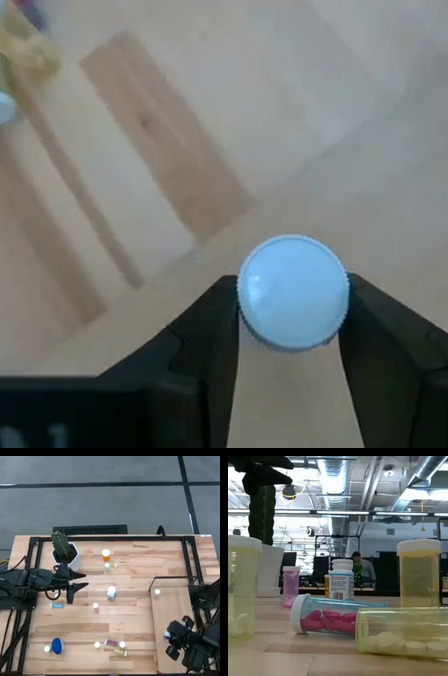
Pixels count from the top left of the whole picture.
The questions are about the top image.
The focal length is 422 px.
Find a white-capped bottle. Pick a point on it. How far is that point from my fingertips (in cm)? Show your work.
Where the fingertips would meet: at (285, 294), depth: about 10.9 cm
White-capped bottle: at (292, 294), depth: about 9.3 cm
Ahead = object depth - fingertip depth = 9.3 - 10.9 = -1.6 cm
Right of the fingertips: about 0.0 cm
Down from the fingertips: about -0.3 cm
Straight-line distance = sqrt(ahead^2 + right^2 + down^2) = sqrt((-1.6)^2 + 0.0^2 + (-0.3)^2) = 1.6 cm
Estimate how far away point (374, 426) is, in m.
0.081
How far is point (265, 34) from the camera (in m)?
0.244
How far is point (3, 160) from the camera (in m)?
0.245
